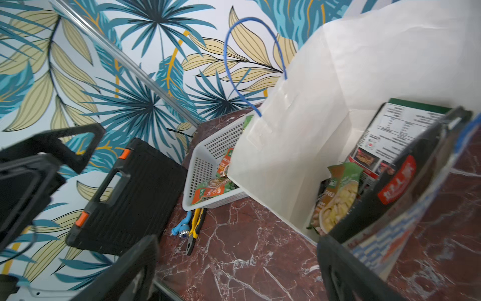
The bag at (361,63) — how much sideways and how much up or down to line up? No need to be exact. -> 8 inches right, 3 inches up
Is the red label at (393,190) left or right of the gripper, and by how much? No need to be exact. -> 6 inches right
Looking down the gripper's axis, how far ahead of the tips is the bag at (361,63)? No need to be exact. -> around 10 inches
